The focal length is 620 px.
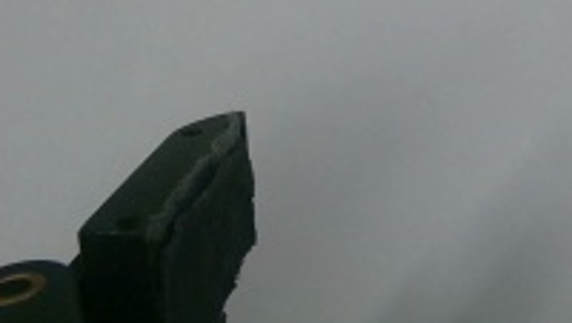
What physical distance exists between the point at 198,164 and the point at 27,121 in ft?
0.363

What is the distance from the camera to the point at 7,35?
19.6 centimetres

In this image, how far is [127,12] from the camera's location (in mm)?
196

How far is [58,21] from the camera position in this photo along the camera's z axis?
0.648 feet

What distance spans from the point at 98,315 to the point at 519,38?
0.479 ft

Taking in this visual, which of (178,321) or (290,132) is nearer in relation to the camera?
(178,321)

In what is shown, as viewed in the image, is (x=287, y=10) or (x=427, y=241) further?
(x=287, y=10)

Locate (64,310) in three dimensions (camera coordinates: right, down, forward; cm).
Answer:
(-2.2, 1.5, 7.0)

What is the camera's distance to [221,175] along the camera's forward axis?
0.088 m

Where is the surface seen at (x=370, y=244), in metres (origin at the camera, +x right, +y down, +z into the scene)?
(0.021, 0.020, 0.152)

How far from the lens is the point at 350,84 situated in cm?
17.5

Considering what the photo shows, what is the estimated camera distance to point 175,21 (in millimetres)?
193

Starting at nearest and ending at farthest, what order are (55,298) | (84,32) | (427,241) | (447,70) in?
(55,298) → (427,241) → (447,70) → (84,32)

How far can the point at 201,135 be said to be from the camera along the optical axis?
0.311ft

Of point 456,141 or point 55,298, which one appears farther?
point 456,141

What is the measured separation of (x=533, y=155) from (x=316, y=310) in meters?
0.069

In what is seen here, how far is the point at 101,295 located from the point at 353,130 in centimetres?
10.4

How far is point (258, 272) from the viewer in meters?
0.152

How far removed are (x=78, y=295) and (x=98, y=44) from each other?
131 mm

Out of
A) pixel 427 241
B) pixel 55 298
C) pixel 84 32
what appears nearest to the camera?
pixel 55 298

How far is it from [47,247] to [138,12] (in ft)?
0.245

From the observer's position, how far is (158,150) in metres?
0.091

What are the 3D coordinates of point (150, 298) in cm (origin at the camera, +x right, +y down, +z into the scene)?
(-1.4, 1.5, 7.3)
